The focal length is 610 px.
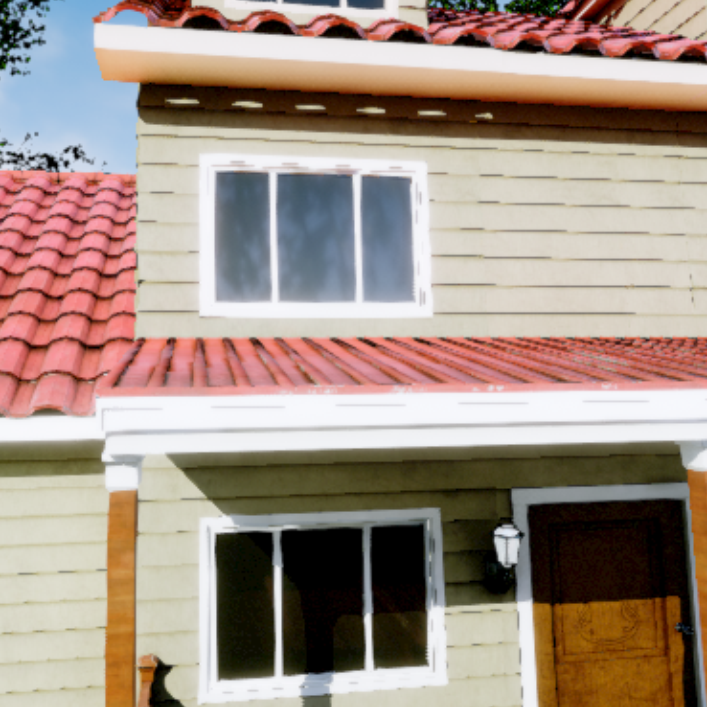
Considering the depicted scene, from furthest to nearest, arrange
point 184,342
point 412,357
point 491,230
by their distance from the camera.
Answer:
point 491,230, point 184,342, point 412,357

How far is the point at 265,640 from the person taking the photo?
4.94 metres

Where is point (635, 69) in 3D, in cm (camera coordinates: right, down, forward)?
(239, -245, 552)

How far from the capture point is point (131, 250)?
691 centimetres

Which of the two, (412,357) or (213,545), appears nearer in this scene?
(412,357)

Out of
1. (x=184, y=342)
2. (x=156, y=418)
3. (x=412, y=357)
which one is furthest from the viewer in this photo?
(x=184, y=342)

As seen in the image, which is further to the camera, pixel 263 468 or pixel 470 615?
pixel 470 615

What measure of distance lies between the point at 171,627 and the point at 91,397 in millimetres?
1991

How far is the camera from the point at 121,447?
9.43ft

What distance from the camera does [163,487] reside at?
15.6 feet

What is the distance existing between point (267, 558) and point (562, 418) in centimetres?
274

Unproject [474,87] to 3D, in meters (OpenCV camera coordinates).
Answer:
(1.02, -2.33, 5.42)

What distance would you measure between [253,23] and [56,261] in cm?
358

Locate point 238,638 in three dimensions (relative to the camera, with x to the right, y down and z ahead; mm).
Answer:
(-936, 2259, 4891)

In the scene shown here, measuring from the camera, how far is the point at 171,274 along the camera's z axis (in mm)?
4877

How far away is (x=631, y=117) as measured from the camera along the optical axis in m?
6.05

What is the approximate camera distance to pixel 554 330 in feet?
18.7

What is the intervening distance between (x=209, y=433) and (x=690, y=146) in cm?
556

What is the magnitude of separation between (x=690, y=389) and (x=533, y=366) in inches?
31.7

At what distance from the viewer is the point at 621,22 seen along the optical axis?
7.50 meters

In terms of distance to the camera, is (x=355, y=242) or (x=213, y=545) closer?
(x=213, y=545)

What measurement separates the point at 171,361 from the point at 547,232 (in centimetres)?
367

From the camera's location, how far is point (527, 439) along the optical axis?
340 cm
